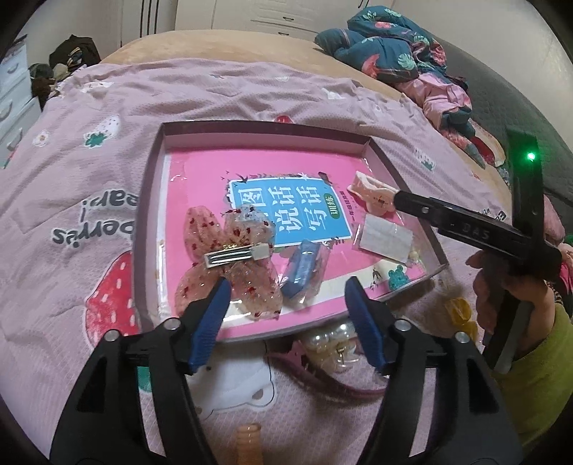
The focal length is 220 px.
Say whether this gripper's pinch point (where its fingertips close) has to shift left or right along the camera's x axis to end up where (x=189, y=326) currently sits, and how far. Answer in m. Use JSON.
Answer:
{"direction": "left", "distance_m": 0.038}

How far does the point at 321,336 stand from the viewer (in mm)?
146

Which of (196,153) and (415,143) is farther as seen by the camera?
(415,143)

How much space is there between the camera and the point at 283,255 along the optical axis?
0.201 metres

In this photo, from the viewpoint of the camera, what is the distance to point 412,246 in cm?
25.6

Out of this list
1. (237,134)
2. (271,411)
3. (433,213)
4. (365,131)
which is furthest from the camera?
(365,131)

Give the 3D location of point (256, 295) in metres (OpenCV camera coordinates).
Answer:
(-0.022, 0.049, 0.153)

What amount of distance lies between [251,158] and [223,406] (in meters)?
0.259

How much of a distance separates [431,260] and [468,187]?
348 millimetres

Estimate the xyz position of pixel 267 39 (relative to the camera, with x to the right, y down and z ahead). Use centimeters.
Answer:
(-10.4, -104.2, 88.5)

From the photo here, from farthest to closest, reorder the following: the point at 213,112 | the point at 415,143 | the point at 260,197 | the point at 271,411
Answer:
the point at 415,143, the point at 213,112, the point at 260,197, the point at 271,411

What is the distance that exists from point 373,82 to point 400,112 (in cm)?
42.4

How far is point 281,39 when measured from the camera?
3.189 ft

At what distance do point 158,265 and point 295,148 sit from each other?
228mm

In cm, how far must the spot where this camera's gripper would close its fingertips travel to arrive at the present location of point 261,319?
5.2

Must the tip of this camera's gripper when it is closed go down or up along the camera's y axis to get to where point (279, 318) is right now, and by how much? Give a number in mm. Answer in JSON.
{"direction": "down", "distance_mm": 37}

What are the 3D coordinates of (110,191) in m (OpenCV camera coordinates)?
(-0.175, -0.036, 0.165)

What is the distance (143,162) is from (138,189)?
4.2 cm

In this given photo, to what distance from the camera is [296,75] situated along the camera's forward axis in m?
0.472

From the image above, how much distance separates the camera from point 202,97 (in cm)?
29.3

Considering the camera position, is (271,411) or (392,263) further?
(392,263)

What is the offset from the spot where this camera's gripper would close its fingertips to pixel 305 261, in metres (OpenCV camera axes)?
(0.015, -0.009, 0.037)

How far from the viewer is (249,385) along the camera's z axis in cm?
12.8

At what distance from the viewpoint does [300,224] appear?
22.5 centimetres

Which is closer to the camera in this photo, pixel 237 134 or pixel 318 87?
pixel 237 134

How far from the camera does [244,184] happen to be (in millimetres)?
234

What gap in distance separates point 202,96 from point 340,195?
27.1cm
